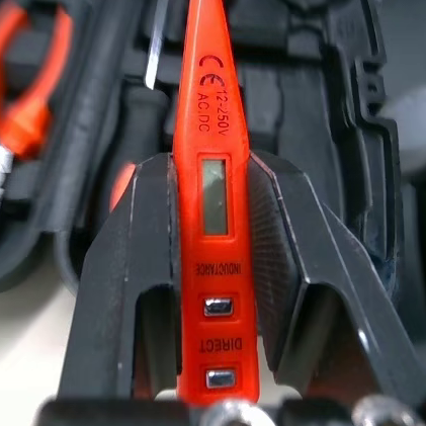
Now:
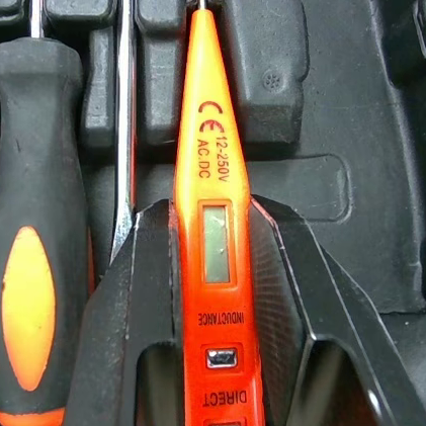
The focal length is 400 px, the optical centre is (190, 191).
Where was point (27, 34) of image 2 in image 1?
[143, 88]
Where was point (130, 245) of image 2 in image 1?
on the gripper
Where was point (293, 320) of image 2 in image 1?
on the gripper
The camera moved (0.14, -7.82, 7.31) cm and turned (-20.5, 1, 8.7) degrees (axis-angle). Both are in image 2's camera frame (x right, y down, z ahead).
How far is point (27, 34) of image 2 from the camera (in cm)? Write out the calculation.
Same point in image 1: (143, 88)
Lens distortion: small
With the camera's turn undone = (143, 88) rotated by (20.5, -1, -8.7) degrees = (97, -77)
Shift in y = -77 - 34 = -111 px
Pixels from centre = -77 - 191 = -268 px
Depth = (focal length * move down - pixels from centre * move ahead) / shift = (400 * (-7.82) - (-268) * 7.31) / (-111) = (-3128 - (-1959.08)) / (-111) = -1168.92 / (-111) = 10.5 cm
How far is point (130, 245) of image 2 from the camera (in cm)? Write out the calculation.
Same point in image 1: it moves with the camera, so can't triangulate
Depth ≈ 7.7 cm
